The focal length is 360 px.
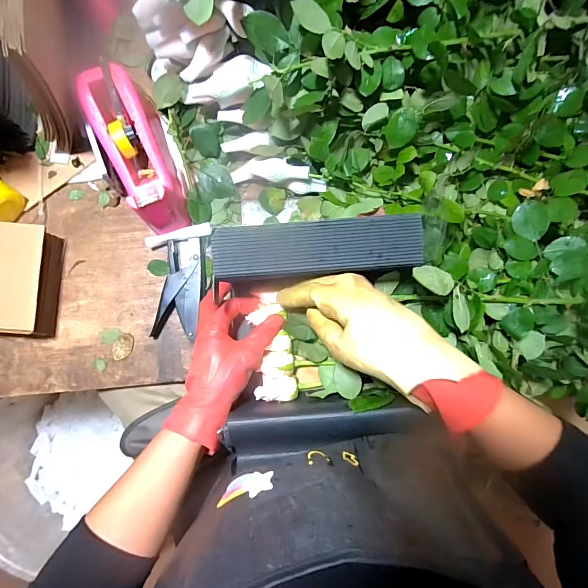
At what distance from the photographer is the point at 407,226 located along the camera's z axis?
1.202 feet

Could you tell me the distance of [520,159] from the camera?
0.529 meters

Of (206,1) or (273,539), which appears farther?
(206,1)

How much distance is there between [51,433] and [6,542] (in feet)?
0.922

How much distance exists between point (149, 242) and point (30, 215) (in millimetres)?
184

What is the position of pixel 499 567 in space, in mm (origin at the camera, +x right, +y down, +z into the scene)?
(119, 158, 209)

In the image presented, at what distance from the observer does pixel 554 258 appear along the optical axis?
17.17 inches

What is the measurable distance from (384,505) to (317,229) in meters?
0.241

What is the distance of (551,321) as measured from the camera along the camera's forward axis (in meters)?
0.460

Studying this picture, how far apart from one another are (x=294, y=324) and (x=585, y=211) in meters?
0.501

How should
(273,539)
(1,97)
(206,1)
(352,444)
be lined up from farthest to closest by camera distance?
(1,97) → (206,1) → (352,444) → (273,539)

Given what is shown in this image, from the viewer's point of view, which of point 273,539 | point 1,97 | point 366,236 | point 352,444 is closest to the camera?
point 273,539

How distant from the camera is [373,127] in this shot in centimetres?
49.6

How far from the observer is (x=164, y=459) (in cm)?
35.4

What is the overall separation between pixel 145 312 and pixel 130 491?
0.263 m

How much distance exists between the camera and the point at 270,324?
419 millimetres

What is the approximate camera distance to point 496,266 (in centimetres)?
45.1

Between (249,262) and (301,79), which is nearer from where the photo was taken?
(249,262)

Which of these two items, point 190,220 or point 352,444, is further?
point 190,220

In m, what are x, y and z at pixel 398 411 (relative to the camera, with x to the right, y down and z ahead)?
(0.103, 0.115, 0.356)

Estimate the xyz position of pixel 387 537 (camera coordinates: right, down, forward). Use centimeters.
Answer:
(5.6, 14.5, 21.6)

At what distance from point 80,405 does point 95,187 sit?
89.5 cm

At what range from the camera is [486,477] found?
0.380 metres
